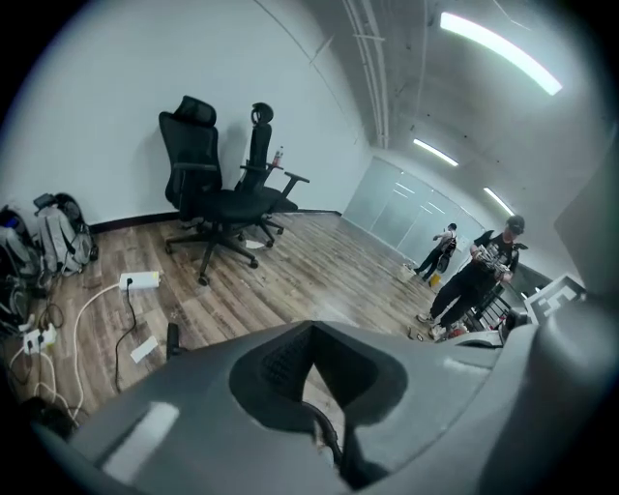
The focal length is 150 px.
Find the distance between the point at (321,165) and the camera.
8.8 feet
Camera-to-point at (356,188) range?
15.4 feet
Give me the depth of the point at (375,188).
14.5 feet
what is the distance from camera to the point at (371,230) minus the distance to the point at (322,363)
15.2 feet
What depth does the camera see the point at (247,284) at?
3.2 feet
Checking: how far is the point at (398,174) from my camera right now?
13.1 feet
